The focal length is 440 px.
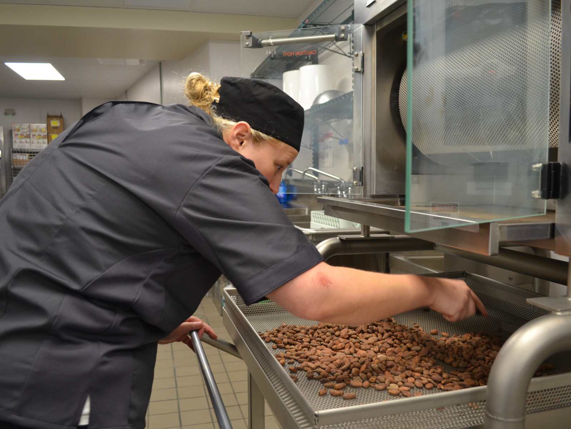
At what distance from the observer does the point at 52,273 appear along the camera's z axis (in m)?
0.76

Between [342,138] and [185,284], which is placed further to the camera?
[342,138]

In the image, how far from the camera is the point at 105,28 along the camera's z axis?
13.7ft

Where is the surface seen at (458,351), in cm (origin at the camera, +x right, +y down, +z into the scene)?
(33, 26, 85)

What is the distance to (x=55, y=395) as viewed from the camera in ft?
2.45

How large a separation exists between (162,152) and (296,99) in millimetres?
2148

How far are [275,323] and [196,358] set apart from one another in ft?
7.20

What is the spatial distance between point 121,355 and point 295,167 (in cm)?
234

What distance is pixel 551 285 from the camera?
129 cm

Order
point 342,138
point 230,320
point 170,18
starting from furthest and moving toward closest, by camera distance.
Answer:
point 170,18
point 342,138
point 230,320

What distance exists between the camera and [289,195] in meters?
3.58

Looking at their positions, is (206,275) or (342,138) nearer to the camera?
(206,275)

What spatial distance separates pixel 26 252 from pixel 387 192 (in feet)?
2.86

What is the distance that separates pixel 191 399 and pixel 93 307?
1839mm

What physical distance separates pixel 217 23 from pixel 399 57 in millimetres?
3536

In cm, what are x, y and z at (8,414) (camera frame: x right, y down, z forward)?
(-46, 33, 74)

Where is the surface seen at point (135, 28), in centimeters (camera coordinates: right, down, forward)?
(-141, -174, 418)

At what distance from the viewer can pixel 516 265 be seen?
3.36 feet

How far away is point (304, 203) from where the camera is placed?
3650 millimetres

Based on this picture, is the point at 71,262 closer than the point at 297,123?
Yes

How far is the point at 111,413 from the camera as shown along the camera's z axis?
2.54 ft

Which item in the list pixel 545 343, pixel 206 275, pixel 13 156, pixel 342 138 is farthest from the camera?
pixel 13 156

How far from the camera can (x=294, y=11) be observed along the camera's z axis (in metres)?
4.21
